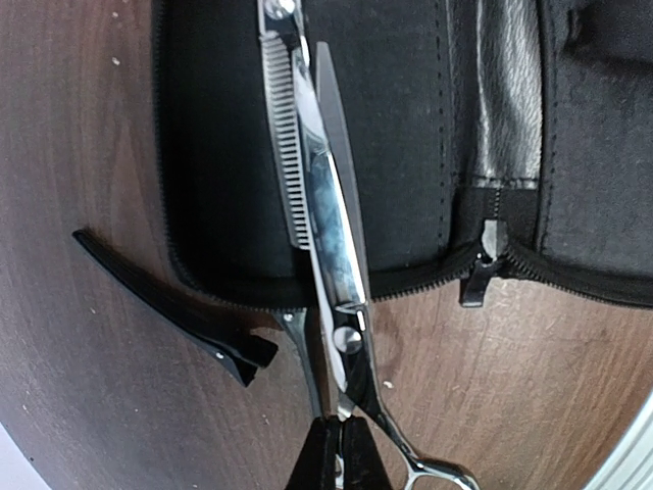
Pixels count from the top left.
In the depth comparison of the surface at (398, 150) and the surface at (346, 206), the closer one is the surface at (346, 206).
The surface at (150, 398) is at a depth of 18 centimetres.
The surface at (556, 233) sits 10 centimetres from the camera.
